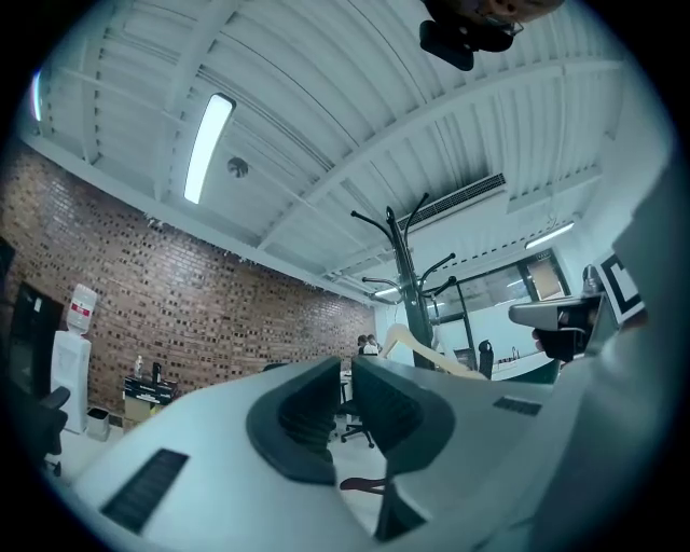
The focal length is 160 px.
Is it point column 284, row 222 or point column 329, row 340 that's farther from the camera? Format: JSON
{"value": "point column 329, row 340"}
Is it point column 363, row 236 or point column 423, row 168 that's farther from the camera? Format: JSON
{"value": "point column 363, row 236"}
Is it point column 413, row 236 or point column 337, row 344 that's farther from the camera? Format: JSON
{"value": "point column 337, row 344"}
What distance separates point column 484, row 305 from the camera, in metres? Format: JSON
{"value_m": 4.16}
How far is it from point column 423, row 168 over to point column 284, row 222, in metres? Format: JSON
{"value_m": 2.27}
